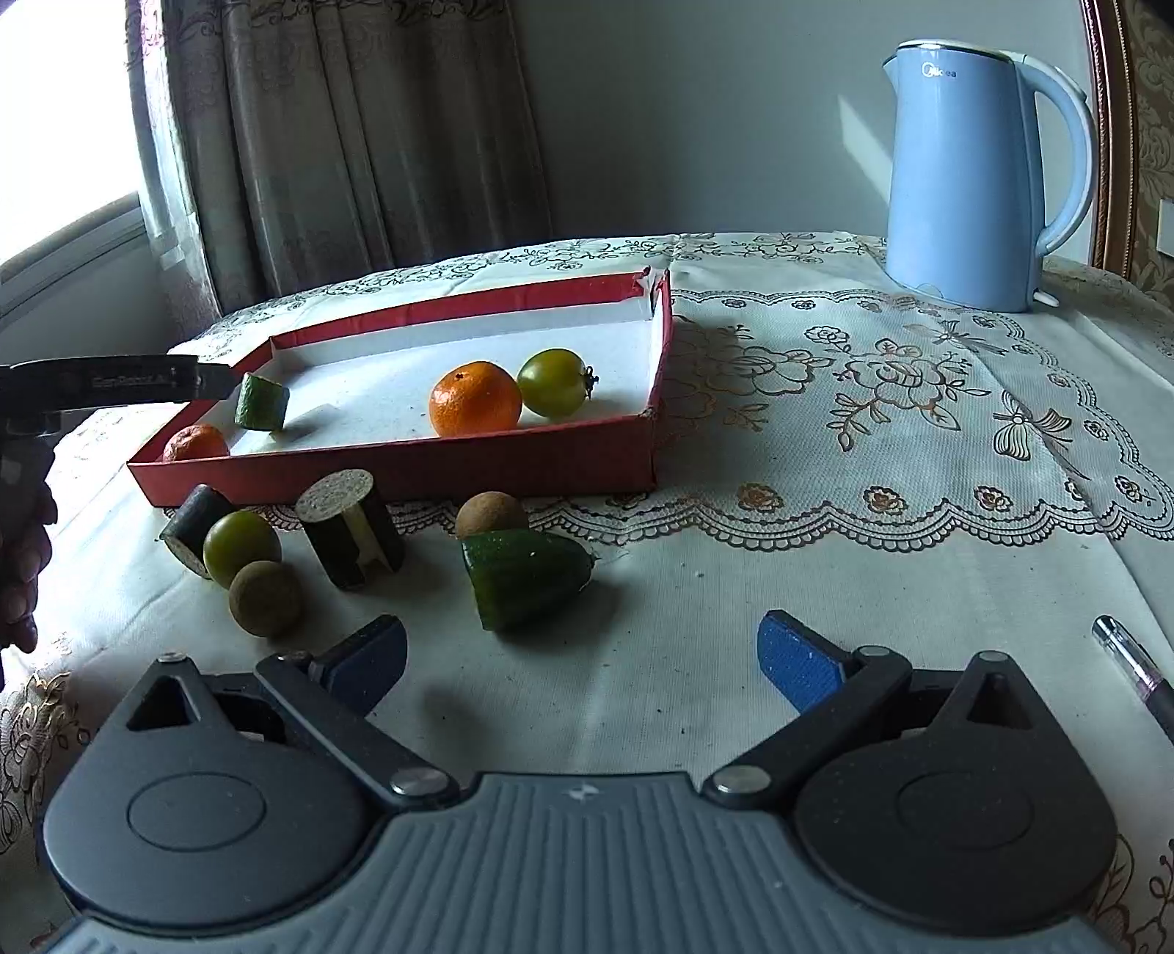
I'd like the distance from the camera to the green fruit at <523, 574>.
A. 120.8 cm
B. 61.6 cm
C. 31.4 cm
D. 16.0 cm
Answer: D.
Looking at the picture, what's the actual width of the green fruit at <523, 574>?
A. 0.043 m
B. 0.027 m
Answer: B.
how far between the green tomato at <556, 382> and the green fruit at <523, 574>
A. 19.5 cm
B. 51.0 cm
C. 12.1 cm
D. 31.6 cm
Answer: C.
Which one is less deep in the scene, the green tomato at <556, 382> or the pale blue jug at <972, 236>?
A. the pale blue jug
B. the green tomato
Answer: B.
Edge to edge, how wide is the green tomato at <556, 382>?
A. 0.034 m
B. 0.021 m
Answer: A.
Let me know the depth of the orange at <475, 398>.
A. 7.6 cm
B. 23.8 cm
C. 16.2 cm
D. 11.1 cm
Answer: B.
